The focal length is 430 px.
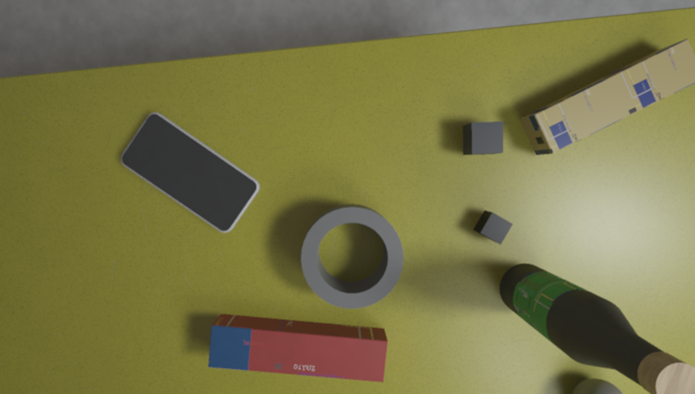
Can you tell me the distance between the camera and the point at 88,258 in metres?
0.495

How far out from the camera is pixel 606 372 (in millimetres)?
513

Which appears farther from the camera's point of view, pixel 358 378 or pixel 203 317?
pixel 203 317

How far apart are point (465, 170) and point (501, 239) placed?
0.288ft

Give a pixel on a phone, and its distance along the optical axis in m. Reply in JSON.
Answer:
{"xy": [189, 172], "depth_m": 0.483}

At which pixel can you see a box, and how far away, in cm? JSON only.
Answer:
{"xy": [298, 347], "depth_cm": 46.5}

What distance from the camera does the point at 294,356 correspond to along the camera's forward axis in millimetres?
465

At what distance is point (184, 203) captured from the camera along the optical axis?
48.5 cm

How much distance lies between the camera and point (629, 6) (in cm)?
127.7

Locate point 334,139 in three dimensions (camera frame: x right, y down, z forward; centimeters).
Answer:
(-1.5, -6.7, 49.2)

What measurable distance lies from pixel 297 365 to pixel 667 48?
523 mm

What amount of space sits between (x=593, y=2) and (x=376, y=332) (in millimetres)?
1289

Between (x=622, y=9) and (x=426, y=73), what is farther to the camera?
(x=622, y=9)

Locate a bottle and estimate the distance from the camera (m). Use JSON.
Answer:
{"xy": [591, 330], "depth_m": 0.341}

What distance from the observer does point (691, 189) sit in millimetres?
502

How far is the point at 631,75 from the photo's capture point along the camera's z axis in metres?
0.454

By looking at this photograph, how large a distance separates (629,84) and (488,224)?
20.9 centimetres

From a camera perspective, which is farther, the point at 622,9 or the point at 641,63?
the point at 622,9

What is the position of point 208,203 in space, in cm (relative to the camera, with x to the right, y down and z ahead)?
(-15.8, 0.8, 48.5)

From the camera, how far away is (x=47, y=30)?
1.253 meters
